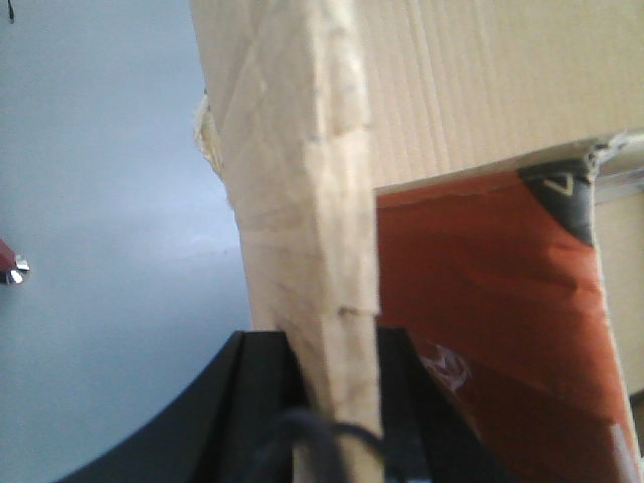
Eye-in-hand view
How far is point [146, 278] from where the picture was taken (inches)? That's 43.0 in.
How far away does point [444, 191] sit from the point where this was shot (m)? About 0.163 m from the camera.
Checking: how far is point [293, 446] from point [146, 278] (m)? ~1.075 m
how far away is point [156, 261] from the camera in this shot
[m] Point [156, 261] sits about 1.096 m away.
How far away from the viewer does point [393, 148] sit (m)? Estimated at 0.279 m.
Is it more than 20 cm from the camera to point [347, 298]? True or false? False.
